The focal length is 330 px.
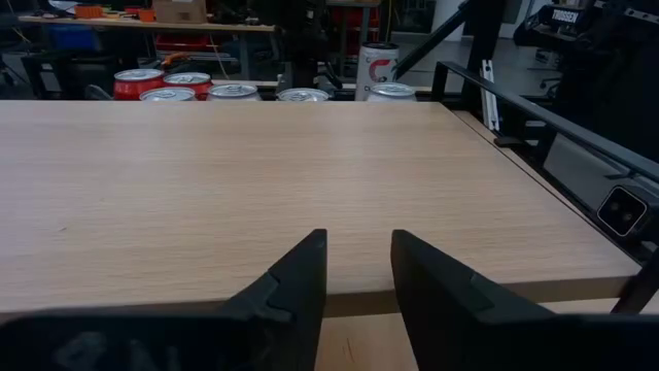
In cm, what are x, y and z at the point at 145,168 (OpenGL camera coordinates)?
(-10.0, 1.1, -17.7)

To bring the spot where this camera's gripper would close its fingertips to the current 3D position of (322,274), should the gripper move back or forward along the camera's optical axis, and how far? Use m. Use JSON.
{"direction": "back", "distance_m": 0.023}

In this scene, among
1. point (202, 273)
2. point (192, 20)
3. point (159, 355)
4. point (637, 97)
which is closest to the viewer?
point (159, 355)

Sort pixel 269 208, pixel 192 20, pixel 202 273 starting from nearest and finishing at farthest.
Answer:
pixel 202 273 → pixel 269 208 → pixel 192 20

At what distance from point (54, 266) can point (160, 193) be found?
5.2 centimetres

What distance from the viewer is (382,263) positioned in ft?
0.389

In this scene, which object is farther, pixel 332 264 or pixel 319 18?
pixel 319 18

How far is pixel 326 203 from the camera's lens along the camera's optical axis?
0.149 metres

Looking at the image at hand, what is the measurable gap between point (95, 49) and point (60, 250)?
11.792 feet

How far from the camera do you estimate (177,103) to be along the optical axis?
26.0 cm

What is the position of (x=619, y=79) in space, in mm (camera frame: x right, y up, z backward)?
(598, 226, -685)

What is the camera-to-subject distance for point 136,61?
122.58 inches

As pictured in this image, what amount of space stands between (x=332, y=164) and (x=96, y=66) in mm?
3188

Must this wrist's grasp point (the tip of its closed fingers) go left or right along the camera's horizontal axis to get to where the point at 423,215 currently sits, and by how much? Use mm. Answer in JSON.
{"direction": "right", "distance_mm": 29}

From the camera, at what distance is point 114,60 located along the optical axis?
8.876 feet

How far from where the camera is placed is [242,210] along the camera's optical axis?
0.144 m

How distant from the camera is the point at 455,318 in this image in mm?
64

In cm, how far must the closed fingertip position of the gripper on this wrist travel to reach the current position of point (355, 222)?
3.0

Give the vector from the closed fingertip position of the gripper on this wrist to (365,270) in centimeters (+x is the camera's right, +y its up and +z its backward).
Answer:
(0.1, -0.9, -0.6)

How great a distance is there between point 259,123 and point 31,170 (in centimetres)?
12.7

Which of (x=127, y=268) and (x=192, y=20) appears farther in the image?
(x=192, y=20)

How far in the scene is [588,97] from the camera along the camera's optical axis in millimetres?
748

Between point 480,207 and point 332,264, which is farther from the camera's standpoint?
point 480,207

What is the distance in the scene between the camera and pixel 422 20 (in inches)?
179.21

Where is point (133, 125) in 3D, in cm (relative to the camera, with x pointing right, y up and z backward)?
(-13.5, 4.3, -22.5)

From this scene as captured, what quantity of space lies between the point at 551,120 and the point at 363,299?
0.122 m

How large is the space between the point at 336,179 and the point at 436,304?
10.2 centimetres
